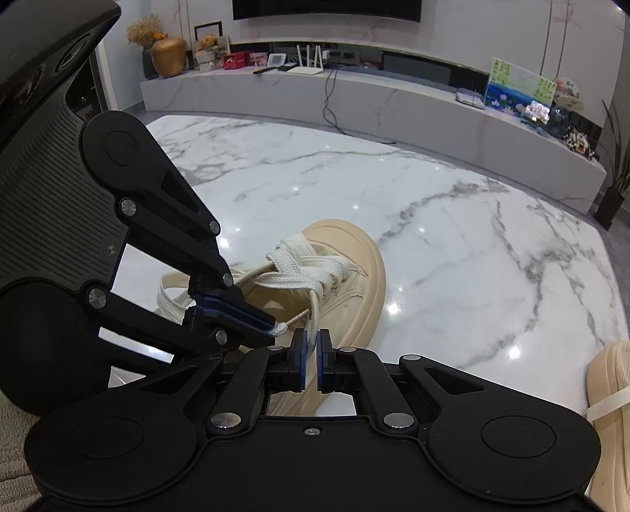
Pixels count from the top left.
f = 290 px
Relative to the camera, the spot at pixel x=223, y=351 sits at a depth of 13 centimetres.
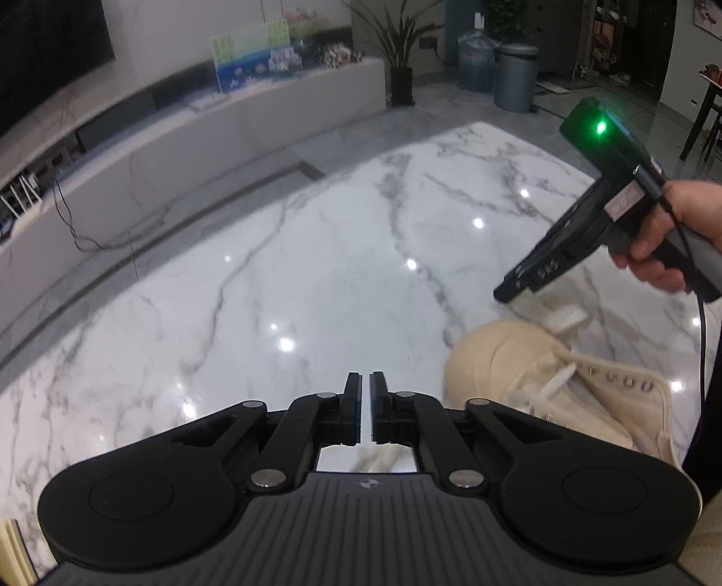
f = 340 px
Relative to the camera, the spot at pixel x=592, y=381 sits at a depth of 20 centimetres.
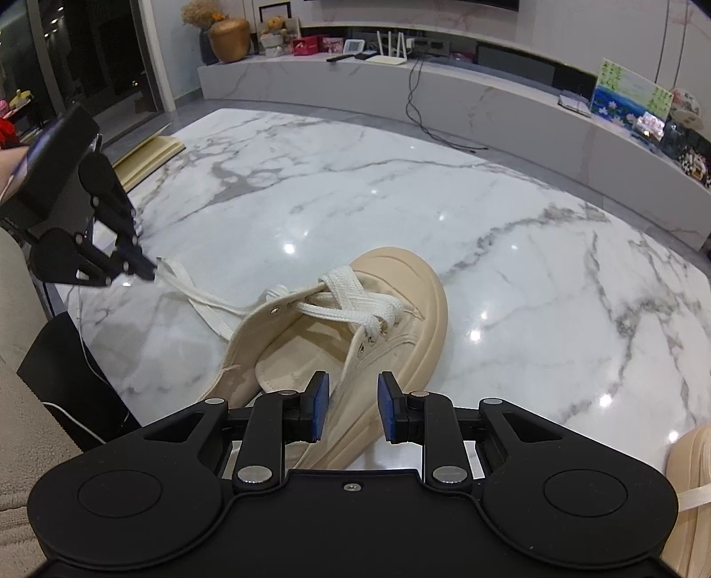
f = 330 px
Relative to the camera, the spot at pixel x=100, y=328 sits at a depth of 31 centimetres.
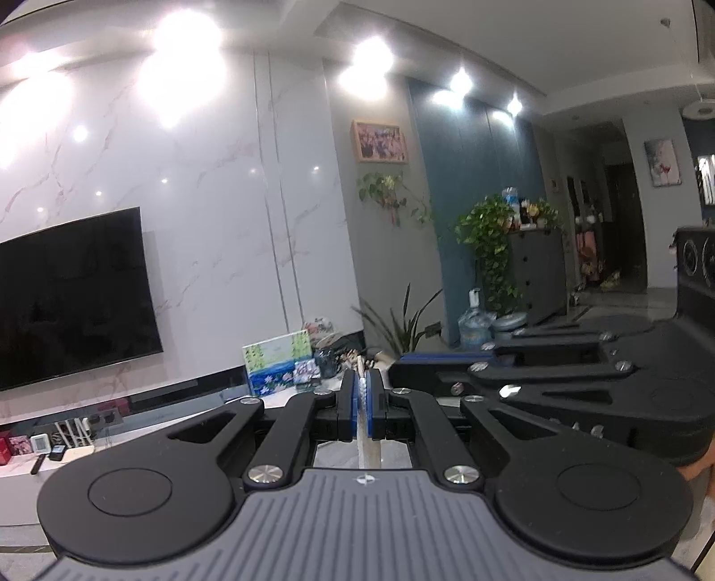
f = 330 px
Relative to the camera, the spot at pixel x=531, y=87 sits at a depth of 291 centimetres.
